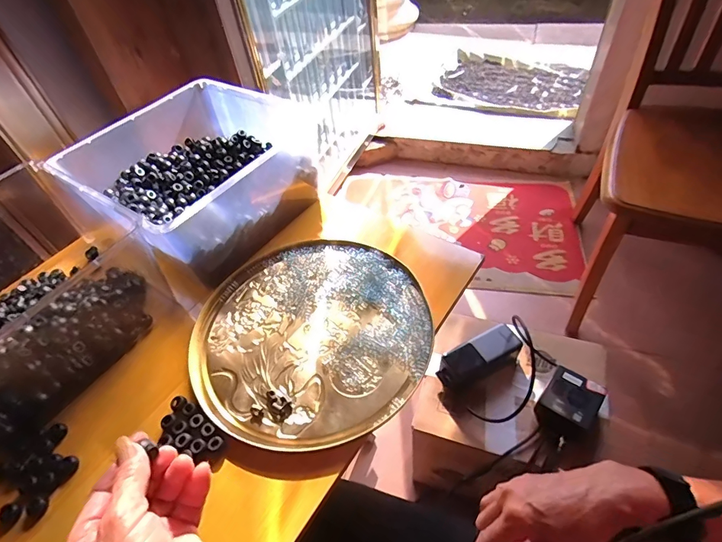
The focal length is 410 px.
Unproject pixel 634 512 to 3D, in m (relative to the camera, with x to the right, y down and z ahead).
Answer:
(0.223, 0.197, 0.335)

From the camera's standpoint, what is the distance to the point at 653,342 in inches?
44.26

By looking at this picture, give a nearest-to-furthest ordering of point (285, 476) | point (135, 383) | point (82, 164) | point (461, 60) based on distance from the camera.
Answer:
point (285, 476) → point (135, 383) → point (82, 164) → point (461, 60)

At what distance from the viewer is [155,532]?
0.804ft

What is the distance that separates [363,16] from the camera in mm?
1320

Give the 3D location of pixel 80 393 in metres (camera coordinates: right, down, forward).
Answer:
(-0.333, 0.146, 0.488)

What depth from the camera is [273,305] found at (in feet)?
1.805

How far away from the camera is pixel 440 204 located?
4.661ft

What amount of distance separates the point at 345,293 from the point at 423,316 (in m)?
0.108

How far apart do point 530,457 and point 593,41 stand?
2263 mm

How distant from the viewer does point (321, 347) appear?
0.501m

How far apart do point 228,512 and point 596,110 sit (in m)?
1.439

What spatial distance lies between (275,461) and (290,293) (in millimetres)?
216

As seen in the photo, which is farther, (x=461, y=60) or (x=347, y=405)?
(x=461, y=60)

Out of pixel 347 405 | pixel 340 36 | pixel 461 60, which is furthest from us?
pixel 461 60

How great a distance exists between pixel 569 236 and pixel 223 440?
1.175 m

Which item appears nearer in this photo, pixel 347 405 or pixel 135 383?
pixel 347 405

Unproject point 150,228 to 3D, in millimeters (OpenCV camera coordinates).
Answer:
(-240, -48, 467)

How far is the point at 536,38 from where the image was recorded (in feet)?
7.608

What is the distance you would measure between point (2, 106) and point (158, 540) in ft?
2.290

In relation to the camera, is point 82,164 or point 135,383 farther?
point 82,164

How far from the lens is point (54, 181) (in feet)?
1.935

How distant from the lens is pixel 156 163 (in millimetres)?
686
